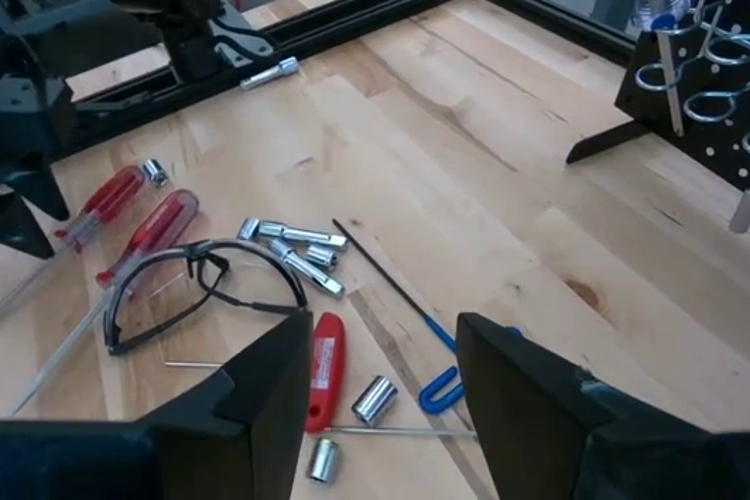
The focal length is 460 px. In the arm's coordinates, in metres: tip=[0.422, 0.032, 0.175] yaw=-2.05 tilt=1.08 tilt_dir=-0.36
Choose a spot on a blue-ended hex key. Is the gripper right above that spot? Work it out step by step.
Blue-ended hex key: pixel (437, 403)
Where the gripper would land: (436, 496)
Error right in the picture: about 0.006 m
Error up in the picture: about 0.048 m
Picture right, in the arm's axes = (cos(yaw), sin(yaw)) = (cos(-2.05), sin(-2.05)) = (-0.461, -0.887)
Picture up, in the arm's axes = (-sin(yaw), cos(yaw)) = (0.887, -0.461)
Move = error right * picture right + error up * picture up = 0.006 * (-0.461, -0.887) + 0.048 * (0.887, -0.461) = (0.040, -0.027) m
New position = tip + move = (0.422, 0.032) + (0.040, -0.027) = (0.462, 0.005) m
Distance to move = sqrt(0.040^2 + (-0.027)^2) = 0.048 m
Lined up (within 0.02 m)? 0.048 >= 0.02, so no
